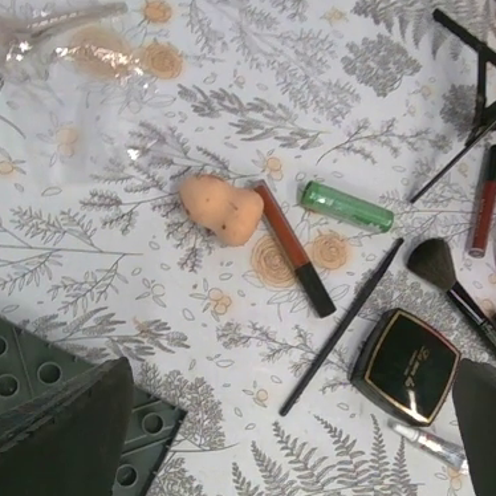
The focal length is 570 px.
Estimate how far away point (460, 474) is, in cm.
41.5
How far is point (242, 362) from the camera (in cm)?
37.1
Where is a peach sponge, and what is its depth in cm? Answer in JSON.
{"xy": [223, 206], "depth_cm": 35.3}
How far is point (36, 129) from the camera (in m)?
0.352
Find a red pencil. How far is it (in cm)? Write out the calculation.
Pixel: (295, 248)
Edge pixels: (256, 185), (328, 315)
Size in the image = sqrt((328 - 256)^2 + (315 - 185)^2) = 149 px
Real size: about 10.2 cm
Distance = focal length * real size / size in the image = 570 * 10.2 / 149 = 39.0 cm
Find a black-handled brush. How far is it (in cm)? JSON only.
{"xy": [454, 287], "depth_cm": 43.4}
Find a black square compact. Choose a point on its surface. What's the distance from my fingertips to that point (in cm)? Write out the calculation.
Where the fingertips would meet: at (294, 375), depth: about 14.9 cm
Black square compact: at (405, 365), depth: about 39.4 cm
Forward = object depth - fingertip depth = 39.4 - 14.9 = 24.5 cm
Right of the fingertips: about 7.3 cm
Down from the fingertips: about 2.4 cm
Total distance = sqrt(forward^2 + right^2 + down^2) = sqrt(24.5^2 + 7.3^2 + 2.4^2) = 25.7 cm
